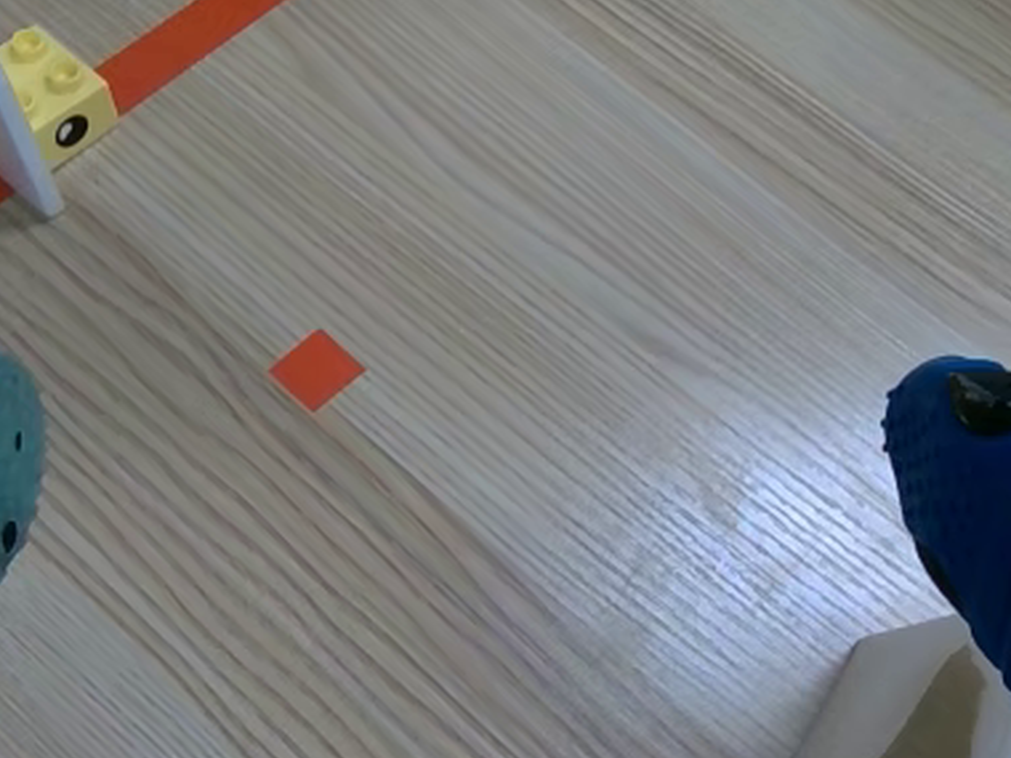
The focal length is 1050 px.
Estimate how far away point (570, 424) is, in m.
0.31
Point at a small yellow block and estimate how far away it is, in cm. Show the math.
Position in the image: (62, 94)
Opposite edges: (32, 28), (85, 144)
Apparent size = √((85 - 32)² + (144 - 28)²) = 128 px
True size ≈ 3.7 cm
Distance from the camera = focal length × true size / apparent size = 1050 × 3.7 / 128 = 30.4 cm
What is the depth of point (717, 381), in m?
0.32
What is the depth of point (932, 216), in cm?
35.7
